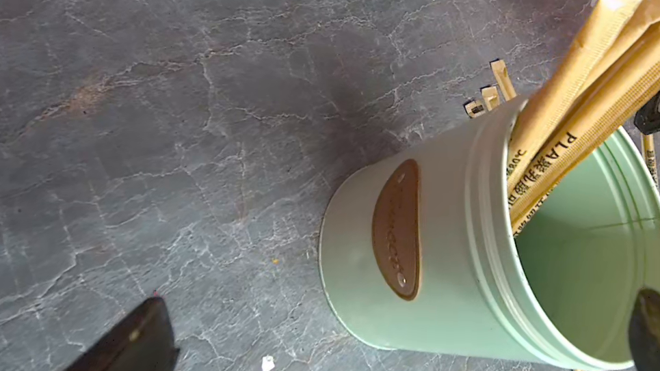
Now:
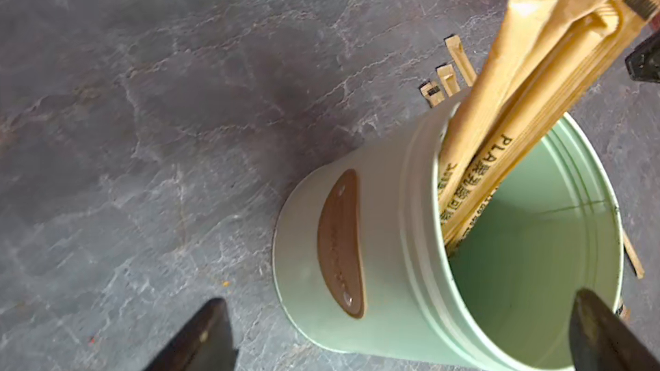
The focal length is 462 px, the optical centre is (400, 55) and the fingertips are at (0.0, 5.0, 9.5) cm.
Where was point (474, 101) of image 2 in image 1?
[549, 92]
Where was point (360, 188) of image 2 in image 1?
[421, 175]
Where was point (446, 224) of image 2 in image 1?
[511, 210]
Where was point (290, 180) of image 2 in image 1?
[340, 173]
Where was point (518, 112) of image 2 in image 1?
[585, 111]
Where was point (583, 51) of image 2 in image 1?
[654, 56]
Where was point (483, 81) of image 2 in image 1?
[563, 70]
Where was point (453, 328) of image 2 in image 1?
[515, 310]
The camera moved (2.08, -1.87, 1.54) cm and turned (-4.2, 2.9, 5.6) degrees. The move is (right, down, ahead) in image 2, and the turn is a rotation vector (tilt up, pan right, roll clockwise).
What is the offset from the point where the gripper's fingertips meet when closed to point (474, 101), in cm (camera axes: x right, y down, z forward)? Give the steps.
Match in image 1: (549, 92)
Lens distortion: small
Without the rotation = (549, 92) rotated by (4.2, -2.9, -5.6) degrees = (525, 44)
Parallax in y = 44 - 101 = -57 px
Pixels from centre = 44 - 55 = -11 px
Depth = (focal length × move down - pixels from centre × move ahead) / parallax = (462 × (-1.87) - (-11) × 1.54) / (-57) = (-863.94 - (-16.94)) / (-57) = -847 / (-57) = 14.9 cm
Right of the camera = (x - centre x) × depth / focal length = (474 - 400) × 14.9 / 462 = 2.4 cm
Down from the camera = (y - centre y) × depth / focal length = (101 - 55) × 14.9 / 462 = 1.5 cm
Offset = (right, down, depth) - fingertips = (2.4, 1.5, 14.9) - (0.0, 5.0, 9.5) = (2.4, -3.5, 5.4) cm
Between the fingers? no
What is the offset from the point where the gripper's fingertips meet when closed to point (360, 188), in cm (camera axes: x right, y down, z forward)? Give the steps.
Match in image 1: (421, 175)
Lens distortion: small
Without the rotation = (421, 175) rotated by (4.2, -2.9, -5.6) degrees = (407, 138)
Parallax in y = 138 - 188 = -50 px
Pixels from centre = 138 - 55 = 83 px
Depth = (focal length × move down - pixels from centre × move ahead) / parallax = (462 × (-1.87) - 83 × 1.54) / (-50) = (-863.94 - 127.82) / (-50) = -991.76 / (-50) = 19.8 cm
Right of the camera ≈ -1.7 cm
Down from the camera ≈ 5.4 cm
Offset = (right, down, depth) - fingertips = (-1.7, 5.4, 19.8) - (0.0, 5.0, 9.5) = (-1.7, 0.4, 10.3) cm
Between the fingers? no
